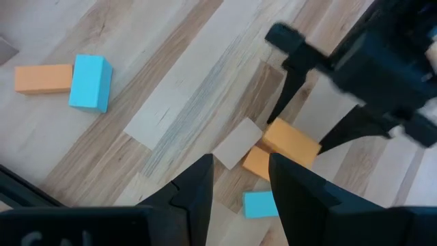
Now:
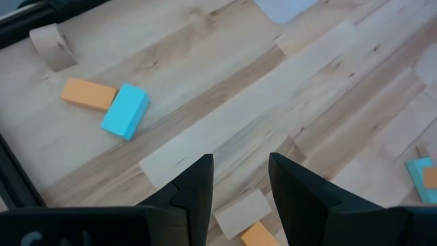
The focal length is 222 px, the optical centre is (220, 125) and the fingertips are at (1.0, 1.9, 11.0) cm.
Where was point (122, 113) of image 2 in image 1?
[87, 85]
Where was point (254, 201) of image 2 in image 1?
[244, 129]
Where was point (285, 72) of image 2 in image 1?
out of view
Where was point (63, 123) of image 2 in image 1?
[32, 116]
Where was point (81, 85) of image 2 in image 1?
[32, 71]
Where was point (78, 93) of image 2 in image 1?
[33, 81]
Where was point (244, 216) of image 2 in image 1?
[238, 146]
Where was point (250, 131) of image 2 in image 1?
[222, 67]
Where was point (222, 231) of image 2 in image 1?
[222, 163]
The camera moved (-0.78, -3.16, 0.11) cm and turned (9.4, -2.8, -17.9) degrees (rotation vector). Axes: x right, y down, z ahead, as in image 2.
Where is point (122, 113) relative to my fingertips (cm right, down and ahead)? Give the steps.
Same point in image 1: (87, 85)
Lens distortion: small
Corrected for the turn = (87, 85) rotated by (-9.4, 2.8, 17.9) degrees = (117, 87)
Disparity in y = 87 - 113 = -26 px
Pixels from centre = 87 - 125 = -38 px
Depth = (focal length * move down - pixels from centre * move ahead) / disparity = (222 * (-3.16) - (-38) * 0.11) / (-26) = (-701.52 - (-4.18)) / (-26) = -697.34 / (-26) = 26.8 cm
Right of the camera = (x - centre x) * depth / focal length = (122 - 220) * 26.8 / 222 = -11.8 cm
Down from the camera = (y - centre y) * depth / focal length = (113 - 125) * 26.8 / 222 = -1.4 cm
Offset = (right, down, depth) - fingertips = (-11.8, -1.4, 26.8) - (1.0, 1.9, 11.0) = (-12.8, -3.3, 15.8) cm
Between the fingers? no
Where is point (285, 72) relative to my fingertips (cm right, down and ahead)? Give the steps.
Same point in image 1: out of view, so can't triangulate
Estimated depth: about 34.1 cm
Right of the camera = (x - centre x) * depth / focal length = (285 - 220) * 34.1 / 222 = 10.0 cm
Down from the camera = (y - centre y) * depth / focal length = (72 - 125) * 34.1 / 222 = -8.1 cm
Offset = (right, down, depth) - fingertips = (10.0, -8.1, 34.1) - (1.0, 1.9, 11.0) = (9.0, -10.0, 23.1) cm
Between the fingers? no
